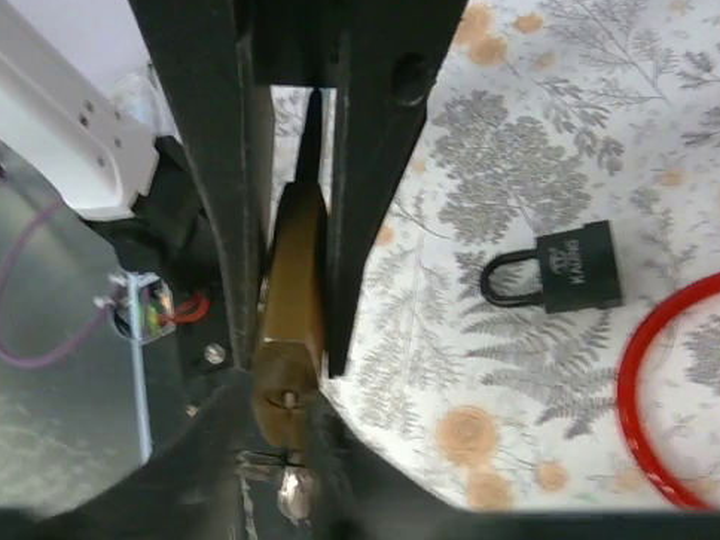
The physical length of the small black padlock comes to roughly 8.6 cm.
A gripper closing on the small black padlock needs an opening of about 5.2 cm.
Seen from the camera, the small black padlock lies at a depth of 41.7 cm.
